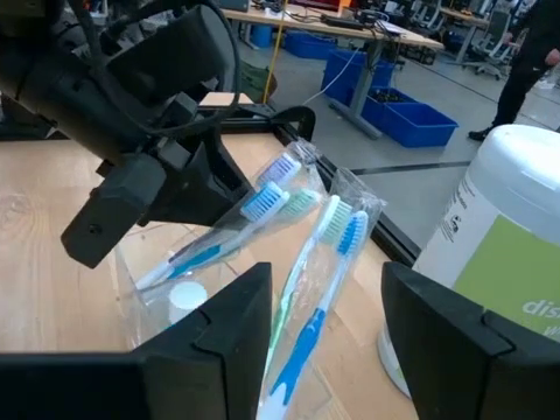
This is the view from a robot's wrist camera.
The z-distance from the camera to the surface at 410,363 is 3 inches.
Measured in 3D, the distance from the surface at 385,390 to the surface at 250,385 is 11 inches.
Of the surface at 266,134 and the surface at 237,337, the more distant from the viewpoint is the surface at 266,134.
